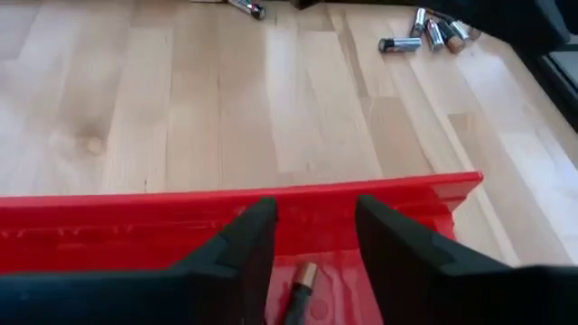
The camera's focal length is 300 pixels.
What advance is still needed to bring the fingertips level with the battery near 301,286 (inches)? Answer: Around 2.4 in to go.
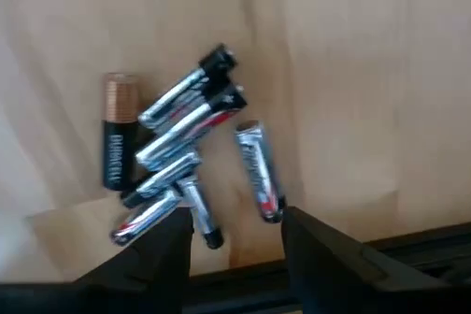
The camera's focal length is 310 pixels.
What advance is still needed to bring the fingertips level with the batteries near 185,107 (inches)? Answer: Around 0.9 in to go.
